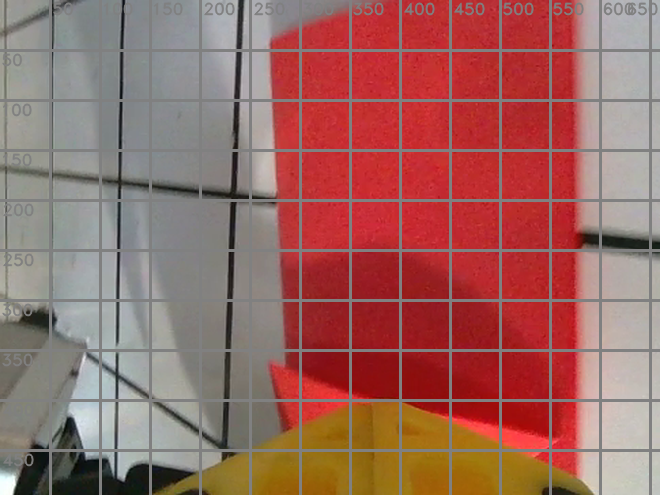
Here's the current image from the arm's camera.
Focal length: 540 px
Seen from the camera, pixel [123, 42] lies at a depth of 10.4 inches.
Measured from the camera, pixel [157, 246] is 9.8 inches away.
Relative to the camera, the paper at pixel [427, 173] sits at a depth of 5.5 inches.
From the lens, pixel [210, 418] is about 8.8 inches away.
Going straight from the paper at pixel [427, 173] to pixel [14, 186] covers 14.5 inches.
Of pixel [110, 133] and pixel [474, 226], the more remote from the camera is pixel [110, 133].
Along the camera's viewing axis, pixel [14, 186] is 15.9 inches out.
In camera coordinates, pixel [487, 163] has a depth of 5.0 inches.
